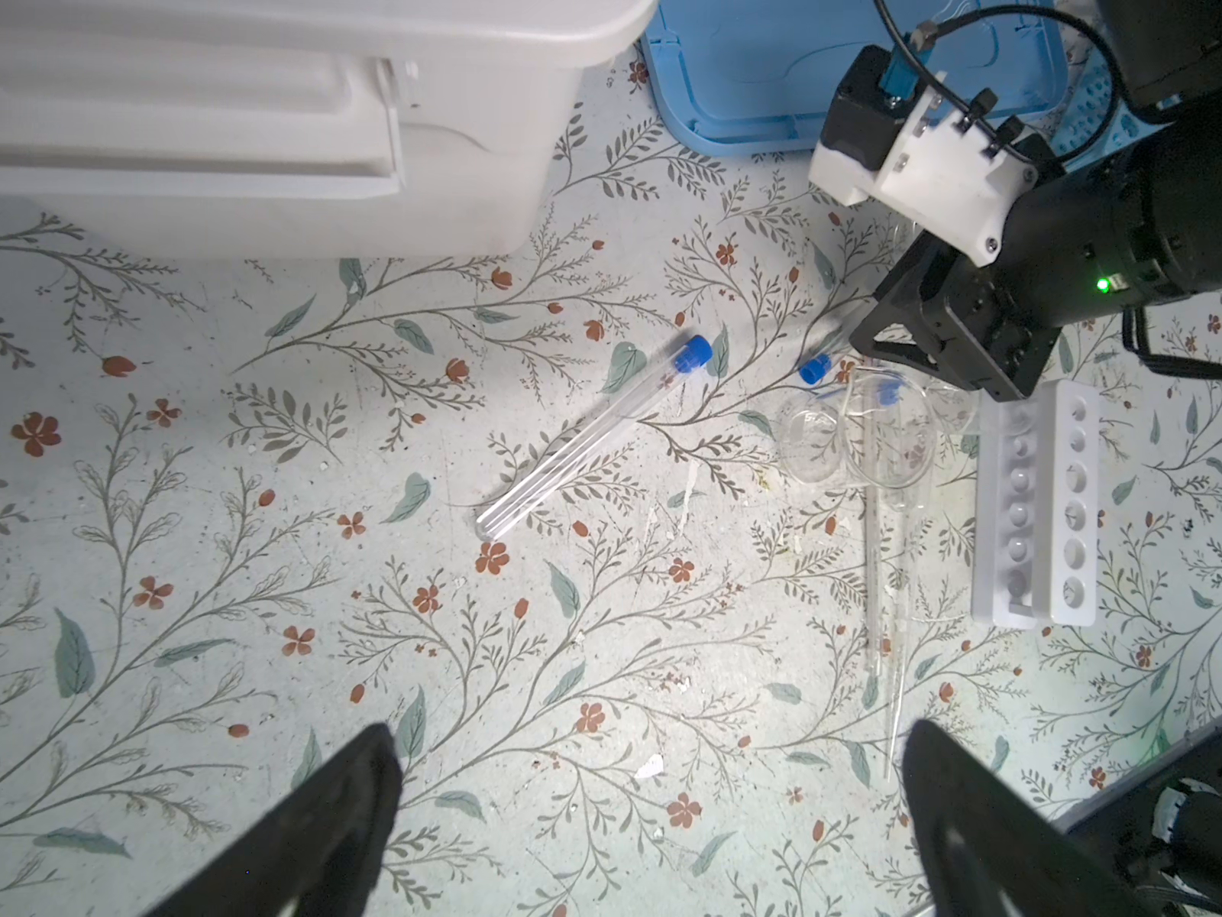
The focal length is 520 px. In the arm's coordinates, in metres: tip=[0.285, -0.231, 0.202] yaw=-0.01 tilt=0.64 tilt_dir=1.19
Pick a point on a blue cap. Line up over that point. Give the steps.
Blue cap: pixel (696, 354)
Spot straight below the gripper: (550, 605)
Gap right in the image ≈ 0.078 m
Gap up in the image ≈ 0.131 m
Image right, in the arm's axes = (cos(yaw), sin(yaw)) = (cos(-0.01), sin(-0.01)) = (1.000, -0.010)
Image up, in the arm's axes = (-sin(yaw), cos(yaw)) = (0.010, 1.000)
Move = gap right · image right + gap up · image up = 0.078 · (1.000, -0.010) + 0.131 · (0.010, 1.000) = (0.079, 0.130) m
New position = tip + move = (0.285, -0.231) + (0.079, 0.130) = (0.364, -0.101) m
Distance to move = √(0.079² + 0.130²) = 0.152 m
Already lined up (within 0.02 m)? 0.152 ≥ 0.02, so no
